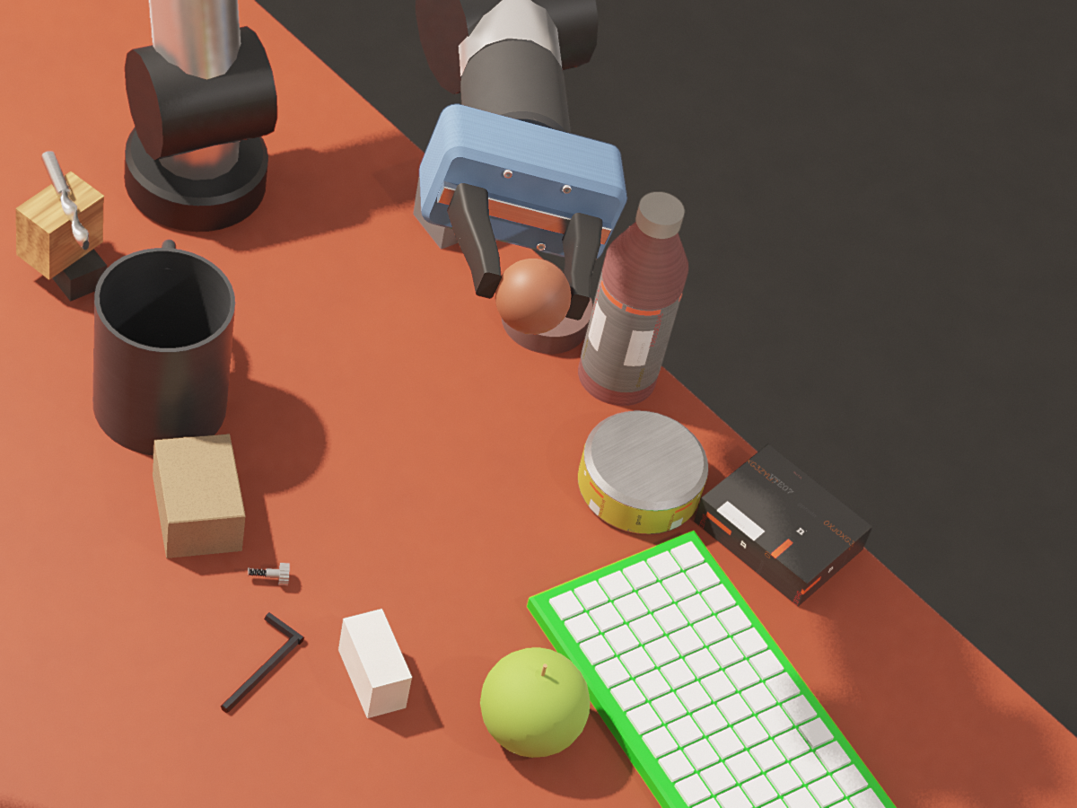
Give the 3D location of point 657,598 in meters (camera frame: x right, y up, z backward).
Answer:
(0.078, -0.127, -1.625)

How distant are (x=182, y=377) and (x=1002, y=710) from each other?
0.575 m

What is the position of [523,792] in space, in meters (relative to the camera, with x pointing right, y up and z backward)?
(-0.009, -0.239, -1.537)

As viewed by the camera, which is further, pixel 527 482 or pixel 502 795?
pixel 527 482

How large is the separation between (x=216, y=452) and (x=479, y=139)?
0.369m

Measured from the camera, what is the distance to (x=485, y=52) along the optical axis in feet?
4.693

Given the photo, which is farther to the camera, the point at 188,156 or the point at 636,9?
the point at 636,9

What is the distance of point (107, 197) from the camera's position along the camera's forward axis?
1.800m

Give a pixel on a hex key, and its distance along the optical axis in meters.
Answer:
(268, 664), 1.561 meters

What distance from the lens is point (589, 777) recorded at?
1551 mm

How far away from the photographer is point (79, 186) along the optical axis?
1.710 meters

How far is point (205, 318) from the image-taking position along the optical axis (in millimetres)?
1671

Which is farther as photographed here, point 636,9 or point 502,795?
point 636,9

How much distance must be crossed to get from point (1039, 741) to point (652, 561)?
0.277 m

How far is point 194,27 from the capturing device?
5.553 feet

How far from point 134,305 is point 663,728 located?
0.452 meters

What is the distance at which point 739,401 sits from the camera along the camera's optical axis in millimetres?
2976

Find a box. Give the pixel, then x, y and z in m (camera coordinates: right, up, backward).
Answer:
(198, 496), at (-0.217, -0.059, -1.595)

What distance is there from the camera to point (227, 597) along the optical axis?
5.236ft
